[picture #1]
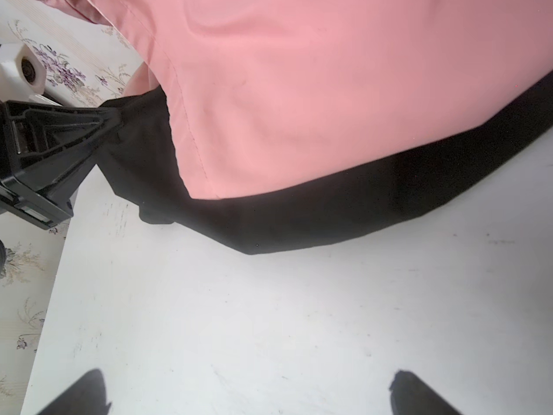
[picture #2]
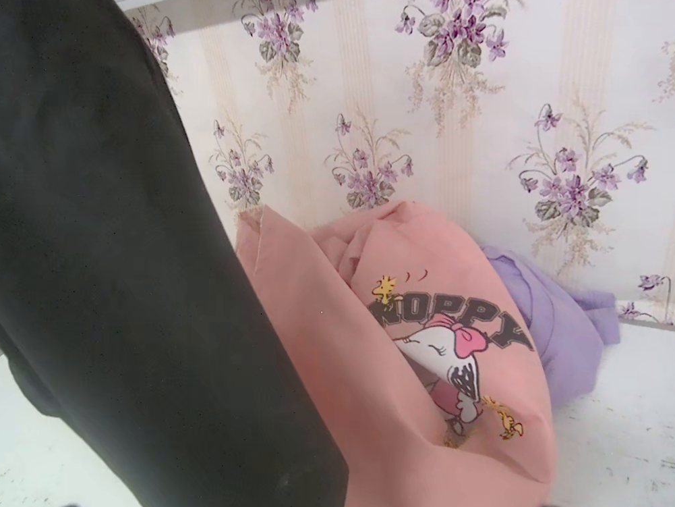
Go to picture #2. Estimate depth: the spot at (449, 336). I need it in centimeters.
37.7
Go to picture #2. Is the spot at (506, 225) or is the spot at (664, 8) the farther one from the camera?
spot at (506, 225)
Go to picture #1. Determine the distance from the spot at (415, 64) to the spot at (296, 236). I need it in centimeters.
10.6
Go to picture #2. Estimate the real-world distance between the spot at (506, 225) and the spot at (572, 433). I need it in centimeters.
22.9
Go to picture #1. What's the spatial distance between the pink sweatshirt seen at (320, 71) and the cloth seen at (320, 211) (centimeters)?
7.4
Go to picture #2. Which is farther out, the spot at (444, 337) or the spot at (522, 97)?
spot at (522, 97)
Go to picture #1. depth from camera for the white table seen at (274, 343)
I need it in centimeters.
19.6
